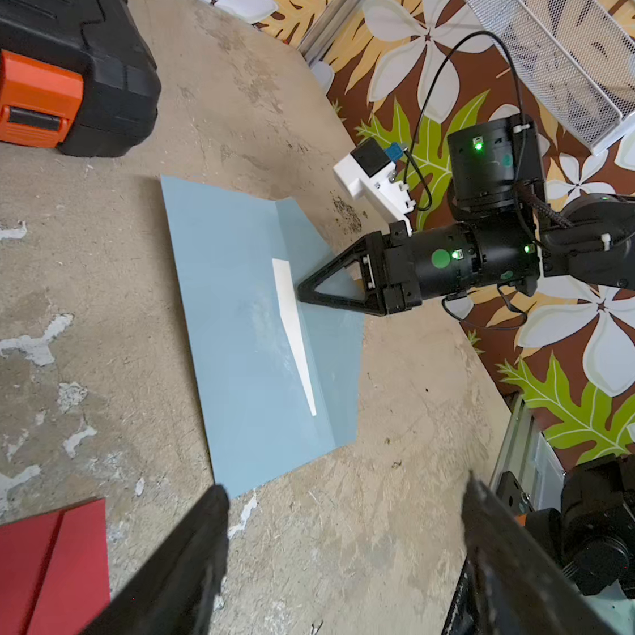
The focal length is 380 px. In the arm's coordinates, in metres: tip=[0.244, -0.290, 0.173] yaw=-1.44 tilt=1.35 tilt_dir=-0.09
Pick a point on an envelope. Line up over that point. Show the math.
Envelope: at (21, 576)
Where the gripper would land: (111, 595)
Error right in the image ≈ -0.038 m
Error up in the image ≈ 0.001 m
Image right, in the arm's axes = (cos(yaw), sin(yaw)) = (cos(-1.44), sin(-1.44)) = (0.130, -0.991)
Image up, in the arm's axes = (-sin(yaw), cos(yaw)) = (0.991, 0.130)
Move = error right × image right + error up × image up = -0.038 × (0.130, -0.991) + 0.001 × (0.991, 0.130) = (-0.004, 0.038) m
Target = tip + move = (0.244, -0.290) + (-0.004, 0.038) = (0.240, -0.252) m
Distance to move = √((-0.004)² + 0.038²) = 0.038 m
Already lined up (within 0.02 m)? 0.038 ≥ 0.02, so no
